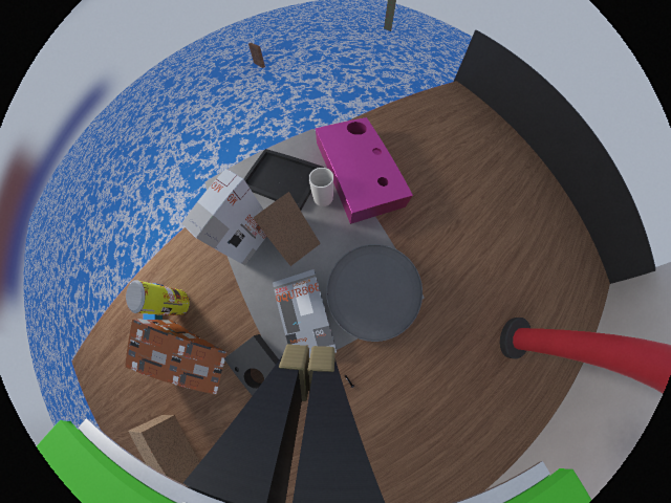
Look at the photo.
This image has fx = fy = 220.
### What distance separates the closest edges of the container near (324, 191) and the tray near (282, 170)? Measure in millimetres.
8

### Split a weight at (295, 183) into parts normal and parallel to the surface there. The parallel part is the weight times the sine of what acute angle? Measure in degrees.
0

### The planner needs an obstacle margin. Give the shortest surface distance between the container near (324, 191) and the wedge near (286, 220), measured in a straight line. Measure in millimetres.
40

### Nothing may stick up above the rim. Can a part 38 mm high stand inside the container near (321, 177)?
yes

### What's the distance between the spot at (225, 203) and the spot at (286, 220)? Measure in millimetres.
114

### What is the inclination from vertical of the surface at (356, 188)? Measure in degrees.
90

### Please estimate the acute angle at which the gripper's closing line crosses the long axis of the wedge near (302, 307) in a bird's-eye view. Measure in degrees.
73

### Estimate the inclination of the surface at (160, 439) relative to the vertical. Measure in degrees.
0

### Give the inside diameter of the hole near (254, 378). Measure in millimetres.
37

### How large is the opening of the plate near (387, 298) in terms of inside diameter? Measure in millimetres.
164

